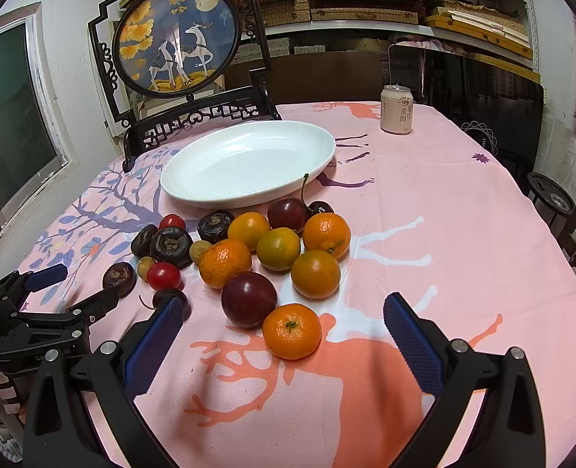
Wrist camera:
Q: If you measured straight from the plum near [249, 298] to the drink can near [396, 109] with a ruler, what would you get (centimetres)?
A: My estimate is 41.1 cm.
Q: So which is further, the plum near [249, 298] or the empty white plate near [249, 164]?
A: The empty white plate is more distant.
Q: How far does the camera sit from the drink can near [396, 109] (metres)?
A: Estimated at 0.368 m.
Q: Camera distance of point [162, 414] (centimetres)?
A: It's roughly 11.5 cm from the lens.
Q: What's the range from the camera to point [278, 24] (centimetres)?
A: Around 84.7 cm.
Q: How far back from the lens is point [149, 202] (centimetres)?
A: About 32.2 cm.
